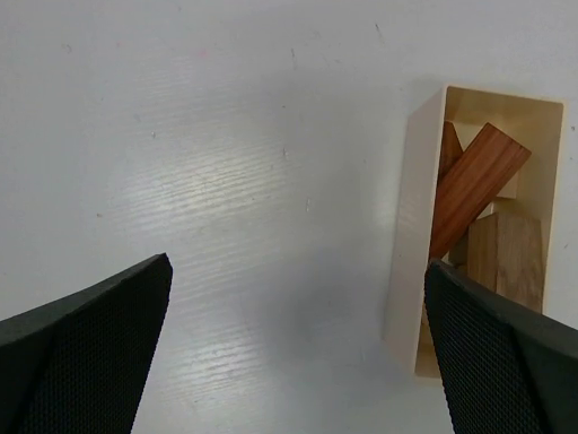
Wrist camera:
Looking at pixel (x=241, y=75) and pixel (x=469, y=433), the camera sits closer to pixel (x=469, y=433).
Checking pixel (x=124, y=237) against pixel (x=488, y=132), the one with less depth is pixel (x=488, y=132).
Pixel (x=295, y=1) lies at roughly 31.1 centimetres from the camera.
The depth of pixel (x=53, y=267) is 30.4 centimetres.
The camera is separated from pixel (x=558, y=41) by 31.5 centimetres.
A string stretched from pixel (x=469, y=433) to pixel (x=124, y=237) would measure 25.7 centimetres.
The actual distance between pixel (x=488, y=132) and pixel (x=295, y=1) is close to 16.2 centimetres.
